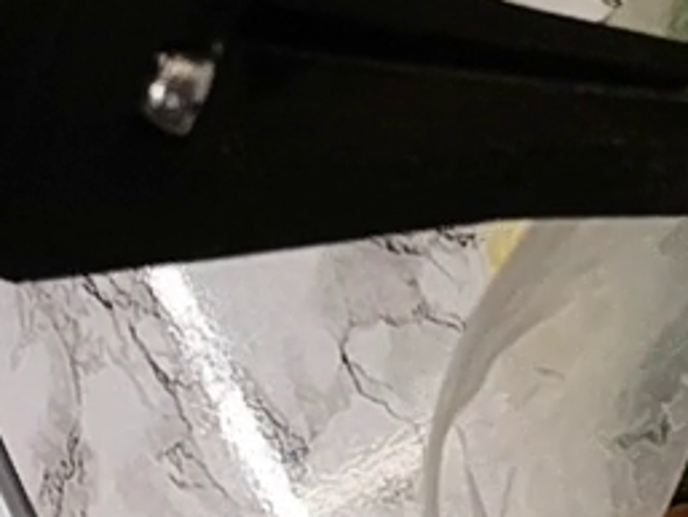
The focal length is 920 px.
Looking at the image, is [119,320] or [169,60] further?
[119,320]

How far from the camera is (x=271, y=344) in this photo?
341 mm

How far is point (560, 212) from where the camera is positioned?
2.95 inches

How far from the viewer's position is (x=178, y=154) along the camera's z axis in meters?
0.060

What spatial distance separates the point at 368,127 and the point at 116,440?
0.315 m

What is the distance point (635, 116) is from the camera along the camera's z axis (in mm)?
73

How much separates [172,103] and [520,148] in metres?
0.028

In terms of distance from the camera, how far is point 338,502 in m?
0.331

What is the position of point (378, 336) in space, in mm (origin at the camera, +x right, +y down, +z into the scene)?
(12, 28, 331)

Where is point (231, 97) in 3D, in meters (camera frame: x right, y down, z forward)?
(-0.008, -0.011, 0.062)

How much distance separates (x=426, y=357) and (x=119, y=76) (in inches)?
10.97

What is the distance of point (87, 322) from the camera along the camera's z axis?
14.30 inches

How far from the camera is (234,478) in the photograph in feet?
1.124

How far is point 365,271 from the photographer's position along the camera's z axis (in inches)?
13.13

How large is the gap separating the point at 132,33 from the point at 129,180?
1.1cm

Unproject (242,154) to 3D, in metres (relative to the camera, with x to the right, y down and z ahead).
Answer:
(-0.007, -0.007, 0.062)

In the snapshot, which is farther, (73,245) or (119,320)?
(119,320)

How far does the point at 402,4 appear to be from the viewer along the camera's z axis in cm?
8.4
